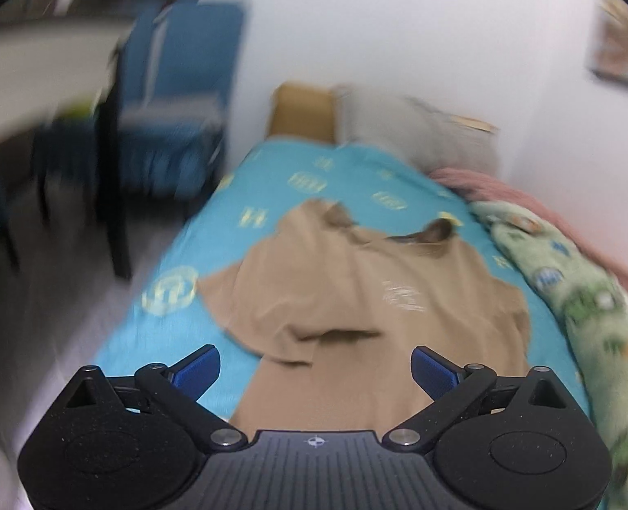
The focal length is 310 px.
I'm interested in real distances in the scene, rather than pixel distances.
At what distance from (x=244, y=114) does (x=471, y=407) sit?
1289 millimetres

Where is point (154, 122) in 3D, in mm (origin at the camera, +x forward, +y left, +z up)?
(759, 470, 404)

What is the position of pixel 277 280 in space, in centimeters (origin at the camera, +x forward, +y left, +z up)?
(35.4, 4.3, -2.9)

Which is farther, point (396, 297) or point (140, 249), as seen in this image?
point (140, 249)

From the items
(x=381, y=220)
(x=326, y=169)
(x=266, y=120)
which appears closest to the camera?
(x=381, y=220)

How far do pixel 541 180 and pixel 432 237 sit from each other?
3.102ft

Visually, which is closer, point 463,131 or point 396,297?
point 396,297

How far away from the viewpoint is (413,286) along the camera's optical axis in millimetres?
406

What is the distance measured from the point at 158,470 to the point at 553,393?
0.11m

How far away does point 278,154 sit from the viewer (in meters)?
0.76

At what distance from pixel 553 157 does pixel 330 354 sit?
1275 millimetres

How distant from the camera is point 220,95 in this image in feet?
3.48

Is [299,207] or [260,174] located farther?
[260,174]

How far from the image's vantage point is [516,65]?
919 millimetres

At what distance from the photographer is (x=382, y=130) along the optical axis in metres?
0.93

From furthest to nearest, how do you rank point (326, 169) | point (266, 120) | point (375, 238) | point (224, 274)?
point (266, 120), point (326, 169), point (375, 238), point (224, 274)

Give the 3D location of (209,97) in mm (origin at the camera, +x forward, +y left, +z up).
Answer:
(1049, 412, 634)

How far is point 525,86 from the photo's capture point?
96.6 centimetres

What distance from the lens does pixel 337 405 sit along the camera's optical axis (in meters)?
0.24

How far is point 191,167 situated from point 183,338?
73.4 centimetres

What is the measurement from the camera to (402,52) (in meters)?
0.97

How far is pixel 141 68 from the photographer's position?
37.04 inches

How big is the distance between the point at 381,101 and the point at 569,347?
0.92 metres
